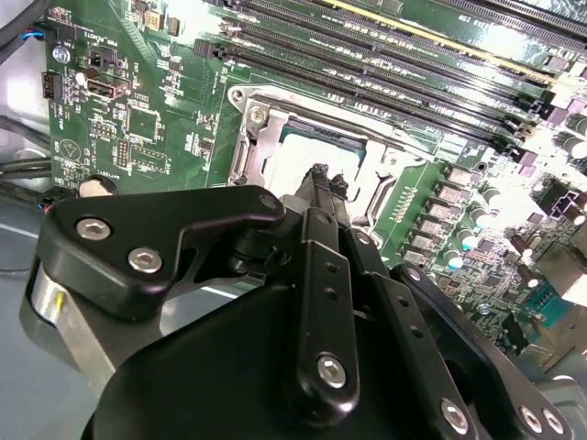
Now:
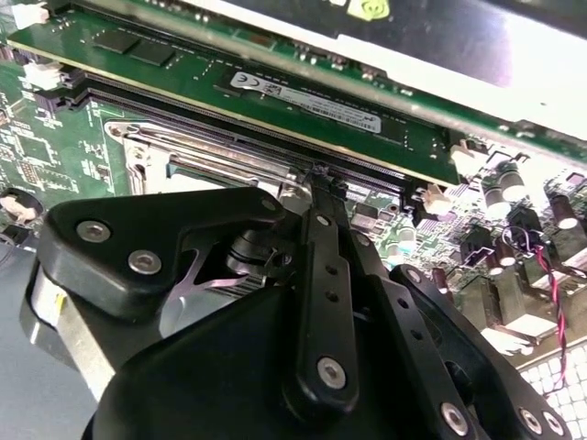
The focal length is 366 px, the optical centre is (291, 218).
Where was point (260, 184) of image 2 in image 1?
[368, 144]
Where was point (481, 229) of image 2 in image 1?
[559, 183]
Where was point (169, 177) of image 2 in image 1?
[280, 141]
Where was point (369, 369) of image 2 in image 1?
on the gripper
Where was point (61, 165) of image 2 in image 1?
[163, 141]
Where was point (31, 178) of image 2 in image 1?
[123, 160]
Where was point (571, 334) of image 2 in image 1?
out of view
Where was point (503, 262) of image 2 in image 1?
[586, 208]
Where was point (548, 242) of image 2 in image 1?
out of view
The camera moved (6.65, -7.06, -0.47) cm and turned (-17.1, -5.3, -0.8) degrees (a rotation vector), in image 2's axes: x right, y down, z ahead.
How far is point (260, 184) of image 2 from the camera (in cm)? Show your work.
Same point in image 1: (368, 144)
Lens distortion: small
Without the rotation = (368, 144) rotated by (17.1, 5.3, 0.8) degrees = (418, 17)
Disparity in y = 17 - 184 = -167 px
Pixels from centre = 17 - 218 = -201 px
Depth = (focal length · move down - pixels from centre · move ahead) / disparity = (366 · (-7.06) - (-201) · (-0.47)) / (-167) = (-2583.96 - 94.47) / (-167) = -2678.43 / (-167) = 16.0 cm
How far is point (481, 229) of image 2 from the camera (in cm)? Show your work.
Same point in image 1: (559, 183)
Lens distortion: small
Without the rotation = (559, 183) rotated by (17.1, 5.3, 0.8) degrees = (642, 63)
Disparity in y = 63 - 229 = -166 px
Pixels from centre = 63 - 218 = -155 px
Depth = (focal length · move down - pixels from centre · move ahead) / disparity = (366 · (-7.06) - (-155) · (-0.47)) / (-166) = (-2583.96 - 72.85) / (-166) = -2656.81 / (-166) = 16.0 cm
